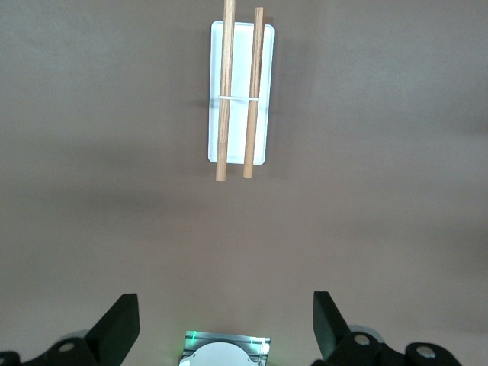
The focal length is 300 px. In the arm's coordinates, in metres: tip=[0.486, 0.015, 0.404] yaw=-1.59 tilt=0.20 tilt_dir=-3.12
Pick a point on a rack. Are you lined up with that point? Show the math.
Rack: at (226, 91)
Going straight down, the gripper lands at: (238, 158)
Offset right in the image ≈ -0.012 m
Offset up in the image ≈ 0.116 m
Image right, in the arm's axes = (cos(yaw), sin(yaw)) = (cos(-1.59), sin(-1.59)) = (-0.019, -1.000)
Image up, in the arm's axes = (-sin(yaw), cos(yaw)) = (1.000, -0.019)
Move = offset right × image right + offset up × image up = -0.012 × (-0.019, -1.000) + 0.116 × (1.000, -0.019) = (0.116, 0.010) m
New position = tip + move = (0.486, 0.015) + (0.116, 0.010) = (0.602, 0.025) m
Length of the move = √(0.116² + 0.010²) = 0.116 m
Lined up (within 0.02 m)? 0.116 ≥ 0.02, so no
